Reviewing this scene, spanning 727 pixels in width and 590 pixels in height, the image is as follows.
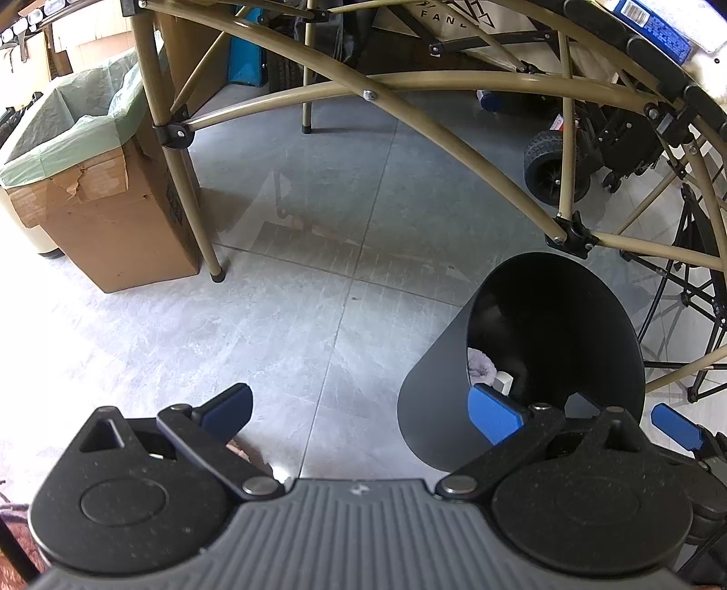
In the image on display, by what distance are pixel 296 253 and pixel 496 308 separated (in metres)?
0.35

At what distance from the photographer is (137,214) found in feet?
1.21

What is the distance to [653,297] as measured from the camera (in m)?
0.67

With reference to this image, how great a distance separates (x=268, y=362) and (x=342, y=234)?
266 millimetres

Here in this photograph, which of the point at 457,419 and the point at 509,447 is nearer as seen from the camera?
the point at 509,447

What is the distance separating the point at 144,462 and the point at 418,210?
660mm

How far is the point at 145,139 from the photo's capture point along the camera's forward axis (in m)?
0.30

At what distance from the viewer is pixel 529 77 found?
6.38 inches

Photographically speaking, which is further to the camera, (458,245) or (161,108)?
(458,245)

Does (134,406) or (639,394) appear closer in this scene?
(639,394)

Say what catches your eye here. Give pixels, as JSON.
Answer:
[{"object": "green liner", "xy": [85, 142]}]

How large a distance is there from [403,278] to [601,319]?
1.137 feet

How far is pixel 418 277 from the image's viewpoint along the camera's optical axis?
23.30 inches

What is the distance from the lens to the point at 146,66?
0.19 metres

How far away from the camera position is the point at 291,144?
703mm

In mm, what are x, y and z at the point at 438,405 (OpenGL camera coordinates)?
(72, -97, -307)

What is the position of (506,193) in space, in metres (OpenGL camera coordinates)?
(0.112, 0.086, -0.237)

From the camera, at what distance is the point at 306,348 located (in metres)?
0.52
